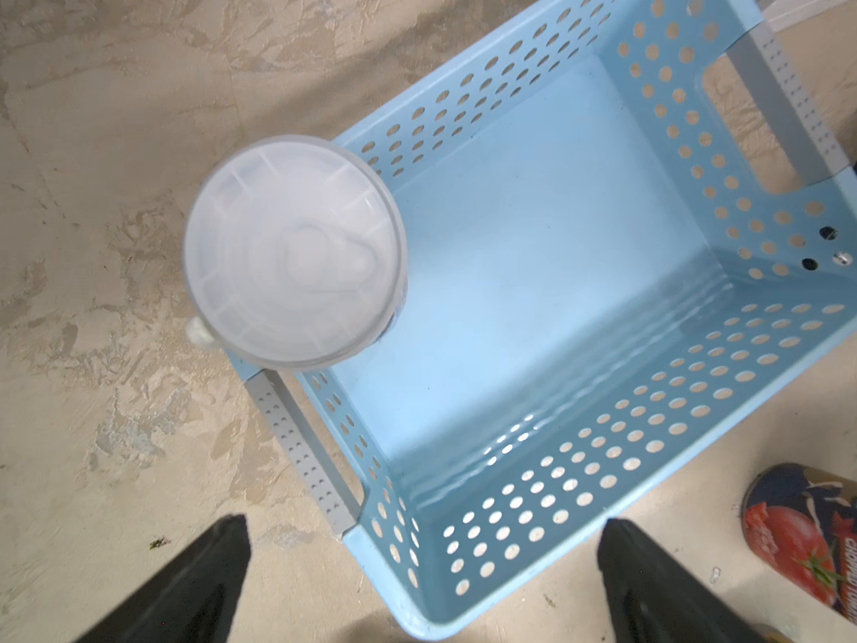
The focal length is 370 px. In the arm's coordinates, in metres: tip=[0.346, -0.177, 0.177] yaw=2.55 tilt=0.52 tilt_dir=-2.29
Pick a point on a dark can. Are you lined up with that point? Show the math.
Dark can: pixel (822, 526)
Where the gripper would land: (413, 416)
Offset right in the image ≈ 0.253 m
Offset up in the image ≈ -0.061 m
Image right, in the arm's axes = (cos(yaw), sin(yaw)) = (cos(2.55), sin(2.55)) = (-0.830, 0.558)
Image up, in the arm's axes = (-sin(yaw), cos(yaw)) = (-0.558, -0.830)
Move = offset right · image right + offset up · image up = 0.253 · (-0.830, 0.558) + (-0.061) · (-0.558, -0.830) = (-0.176, 0.192) m
New position = tip + move = (0.346, -0.177) + (-0.176, 0.192) = (0.170, 0.015) m
Length of the move = √((-0.176)² + 0.192²) = 0.260 m
Lined up (within 0.02 m)? 0.260 ≥ 0.02, so no
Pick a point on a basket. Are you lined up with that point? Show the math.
Basket: pixel (625, 294)
Where the gripper would land: (413, 416)
Offset right in the image ≈ 0.149 m
Offset up in the image ≈ 0.078 m
Image right, in the arm's axes = (cos(yaw), sin(yaw)) = (cos(2.55), sin(2.55)) = (-0.830, 0.558)
Image up, in the arm's axes = (-sin(yaw), cos(yaw)) = (-0.558, -0.830)
Move = offset right · image right + offset up · image up = 0.149 · (-0.830, 0.558) + 0.078 · (-0.558, -0.830) = (-0.167, 0.018) m
New position = tip + move = (0.346, -0.177) + (-0.167, 0.018) = (0.179, -0.159) m
Length of the move = √((-0.167)² + 0.018²) = 0.168 m
Lined up (within 0.02 m)? 0.168 ≥ 0.02, so no
